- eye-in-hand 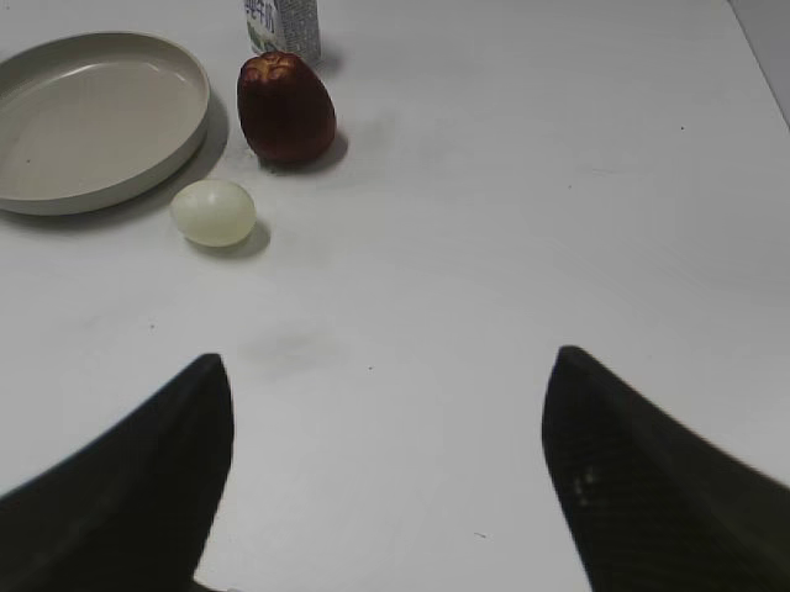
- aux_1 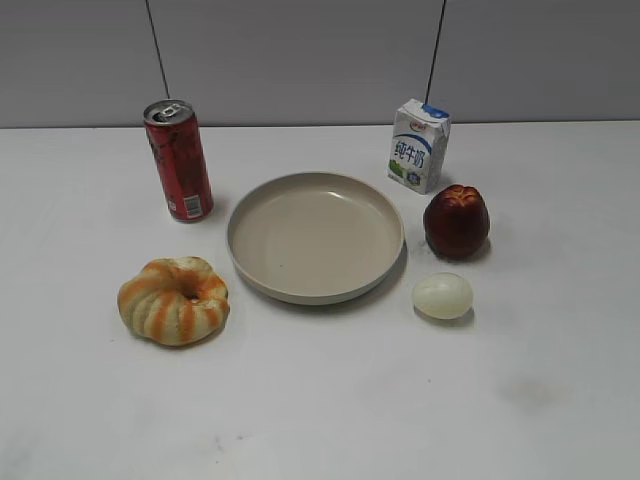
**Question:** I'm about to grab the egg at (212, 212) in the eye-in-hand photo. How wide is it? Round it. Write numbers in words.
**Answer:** Five centimetres

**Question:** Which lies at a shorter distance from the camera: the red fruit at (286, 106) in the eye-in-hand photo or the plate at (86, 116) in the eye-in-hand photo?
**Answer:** The red fruit

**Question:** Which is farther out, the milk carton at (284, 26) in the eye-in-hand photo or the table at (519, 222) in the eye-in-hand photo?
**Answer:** The milk carton

